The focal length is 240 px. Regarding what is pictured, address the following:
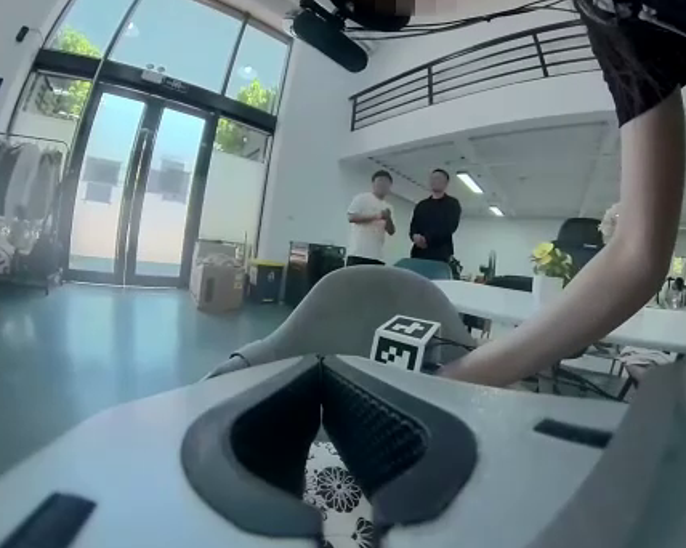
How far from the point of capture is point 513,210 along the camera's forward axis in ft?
18.490

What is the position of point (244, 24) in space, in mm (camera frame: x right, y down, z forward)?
(-1428, -3831, 2358)

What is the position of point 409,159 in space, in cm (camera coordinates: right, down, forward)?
(125.0, -204.2, 404.5)

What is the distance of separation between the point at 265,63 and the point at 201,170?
2.120 meters

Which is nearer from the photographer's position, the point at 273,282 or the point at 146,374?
the point at 146,374

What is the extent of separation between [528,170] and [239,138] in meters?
4.687

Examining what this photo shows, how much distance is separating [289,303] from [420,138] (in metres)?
2.701

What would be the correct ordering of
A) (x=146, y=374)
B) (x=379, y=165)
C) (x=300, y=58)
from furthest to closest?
(x=379, y=165)
(x=300, y=58)
(x=146, y=374)

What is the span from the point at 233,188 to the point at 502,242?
6.703 m

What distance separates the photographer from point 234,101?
2614 millimetres

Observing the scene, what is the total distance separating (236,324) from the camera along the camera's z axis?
209.5cm

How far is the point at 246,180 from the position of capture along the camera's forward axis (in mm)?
3053

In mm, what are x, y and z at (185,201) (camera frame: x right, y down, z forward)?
(-1978, -883, 2554)

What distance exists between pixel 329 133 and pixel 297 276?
96.82 inches

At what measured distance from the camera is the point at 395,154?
392.5 centimetres

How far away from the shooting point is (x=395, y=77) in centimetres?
299.9

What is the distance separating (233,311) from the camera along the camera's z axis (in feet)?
7.866

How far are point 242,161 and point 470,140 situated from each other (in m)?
3.220

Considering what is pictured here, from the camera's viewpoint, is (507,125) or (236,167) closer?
(507,125)

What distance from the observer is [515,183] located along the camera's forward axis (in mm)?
4047

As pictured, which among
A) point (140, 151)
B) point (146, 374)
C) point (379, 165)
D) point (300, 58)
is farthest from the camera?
point (379, 165)

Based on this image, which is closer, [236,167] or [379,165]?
[236,167]

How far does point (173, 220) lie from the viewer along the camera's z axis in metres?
2.517
